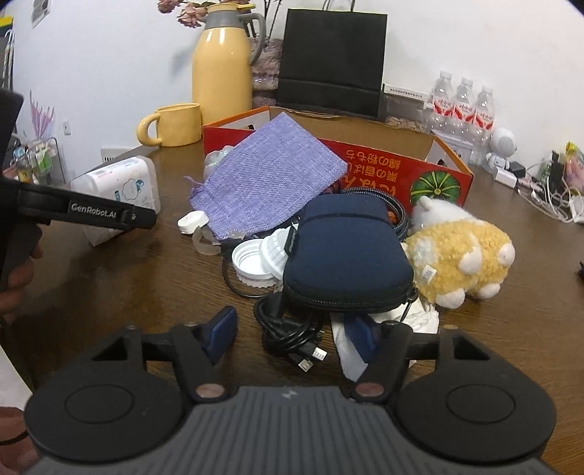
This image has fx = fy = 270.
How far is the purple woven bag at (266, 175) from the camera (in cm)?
26.6
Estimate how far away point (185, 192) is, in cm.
31.4
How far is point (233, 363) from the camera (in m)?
0.144
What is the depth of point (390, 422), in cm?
4.4
